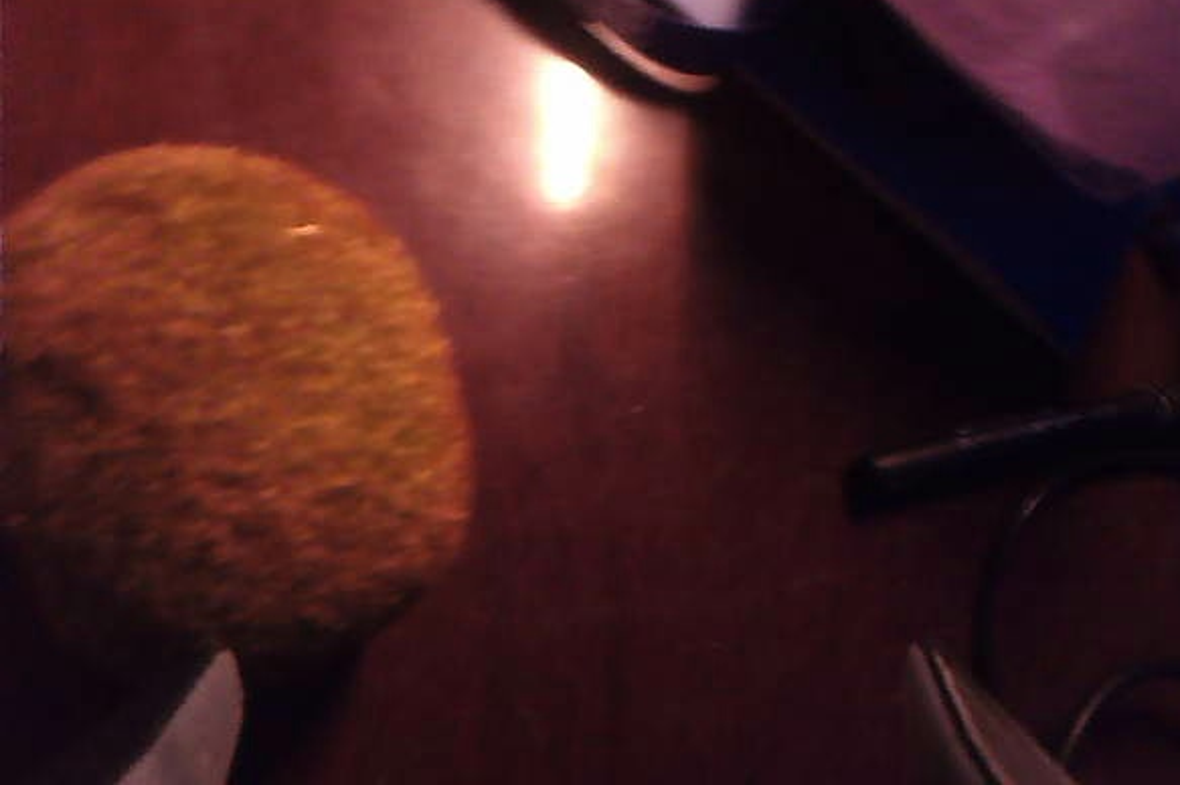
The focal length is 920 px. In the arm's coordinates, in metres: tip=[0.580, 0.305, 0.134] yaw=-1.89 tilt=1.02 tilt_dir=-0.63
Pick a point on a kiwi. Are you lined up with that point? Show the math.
Kiwi: pixel (223, 393)
Spot straight below the gripper: (422, 658)
Gap right in the image: about -0.038 m
Gap up in the image: about 0.025 m
Image right, in the arm's axes = (cos(yaw), sin(yaw)) = (cos(-1.89), sin(-1.89)) = (-0.314, -0.949)
Image up, in the arm's axes = (-sin(yaw), cos(yaw)) = (0.949, -0.314)
Move = gap right * image right + gap up * image up = -0.038 * (-0.314, -0.949) + 0.025 * (0.949, -0.314) = (0.036, 0.028) m
Target = tip + move = (0.580, 0.305) + (0.036, 0.028) = (0.616, 0.333) m
Length of the move = sqrt(0.036^2 + 0.028^2) = 0.046 m
Lined up (within 0.02 m)? 0.046 >= 0.02, so no
